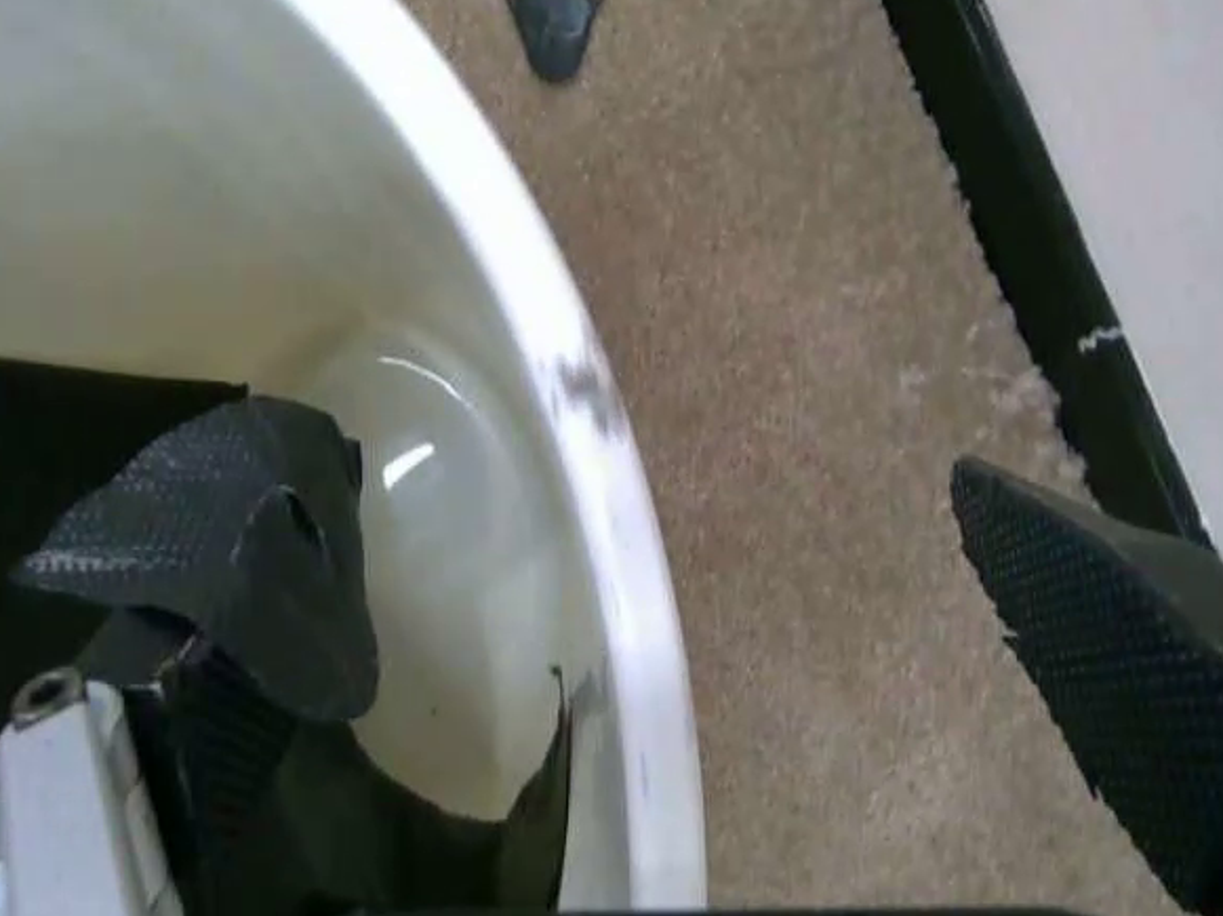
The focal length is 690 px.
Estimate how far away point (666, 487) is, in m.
0.370
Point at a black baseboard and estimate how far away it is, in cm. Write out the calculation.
Location: (1026, 226)
Edge pixels: (988, 263), (1076, 226)
Apparent size = √((1076 - 988)² + (263 - 226)²) = 95 px
Actual size ≈ 4.5 cm
Depth = focal length · actual size / apparent size = 690 · 4.5 / 95 = 32.7 cm
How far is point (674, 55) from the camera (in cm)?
37.0
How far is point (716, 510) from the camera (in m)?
0.369
